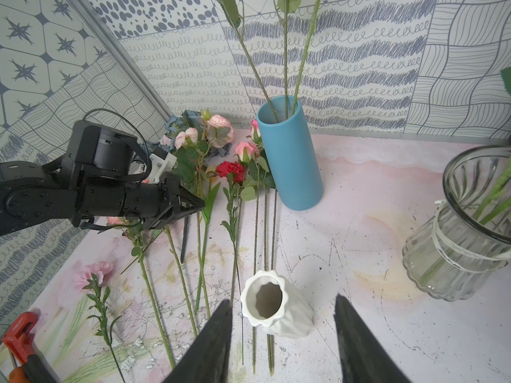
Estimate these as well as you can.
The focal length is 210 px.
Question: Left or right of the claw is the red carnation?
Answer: left

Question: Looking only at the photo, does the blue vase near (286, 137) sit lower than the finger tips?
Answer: no

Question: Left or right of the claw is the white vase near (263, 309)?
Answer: left

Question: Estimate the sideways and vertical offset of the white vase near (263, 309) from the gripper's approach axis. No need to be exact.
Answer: 21 mm to the left; 134 mm down

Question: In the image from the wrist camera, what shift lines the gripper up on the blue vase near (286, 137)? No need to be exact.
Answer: 7 mm to the right; 6 mm up

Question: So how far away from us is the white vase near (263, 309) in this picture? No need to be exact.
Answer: 241 mm

